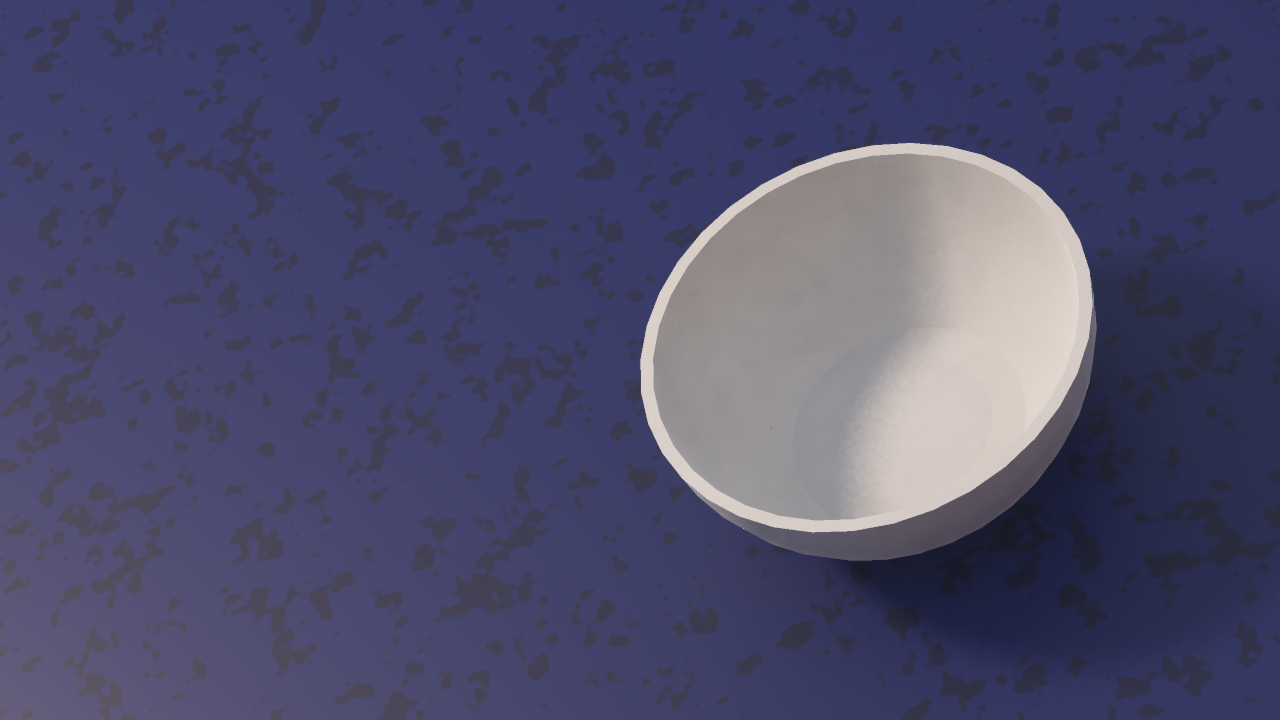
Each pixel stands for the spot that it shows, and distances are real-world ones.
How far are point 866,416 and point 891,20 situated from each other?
121 mm

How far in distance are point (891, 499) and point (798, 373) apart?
42 millimetres

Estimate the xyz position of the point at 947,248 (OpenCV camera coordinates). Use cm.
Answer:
(7.2, -2.6, 96.1)

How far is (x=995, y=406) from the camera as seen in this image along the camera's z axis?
950 mm

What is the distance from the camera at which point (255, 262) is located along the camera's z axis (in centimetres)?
105.2

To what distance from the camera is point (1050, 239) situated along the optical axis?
933 millimetres

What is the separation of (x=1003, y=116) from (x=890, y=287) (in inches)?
2.41

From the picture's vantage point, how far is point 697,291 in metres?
0.95

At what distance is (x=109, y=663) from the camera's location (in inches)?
39.14

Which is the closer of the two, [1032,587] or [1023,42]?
[1032,587]

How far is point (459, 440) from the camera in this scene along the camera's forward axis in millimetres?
999

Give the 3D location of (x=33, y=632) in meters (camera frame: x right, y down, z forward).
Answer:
(-0.148, 0.066, 1.007)

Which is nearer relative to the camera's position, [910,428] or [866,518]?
[866,518]

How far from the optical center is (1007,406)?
949mm

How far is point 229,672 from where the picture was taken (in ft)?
3.22

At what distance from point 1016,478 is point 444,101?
23.1cm

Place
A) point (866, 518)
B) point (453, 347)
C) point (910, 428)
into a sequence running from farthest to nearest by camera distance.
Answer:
1. point (453, 347)
2. point (910, 428)
3. point (866, 518)

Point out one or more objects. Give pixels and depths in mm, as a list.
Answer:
- bowl (872,351): 969 mm
